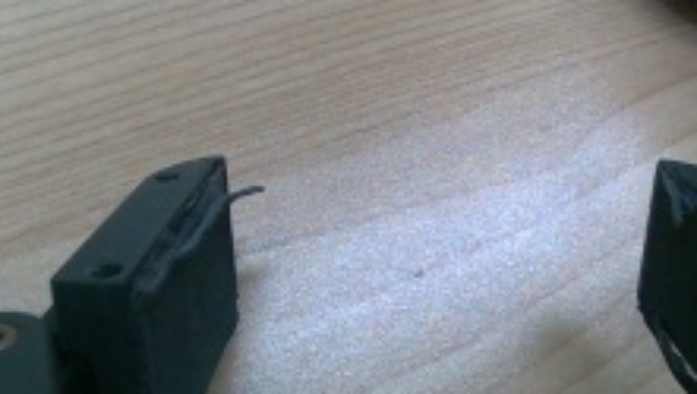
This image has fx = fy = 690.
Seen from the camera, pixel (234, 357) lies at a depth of 10 cm.
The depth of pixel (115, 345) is 7 cm.
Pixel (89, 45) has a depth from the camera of 13 cm.
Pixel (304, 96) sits 13 cm from the camera.
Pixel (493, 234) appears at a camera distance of 12 cm.
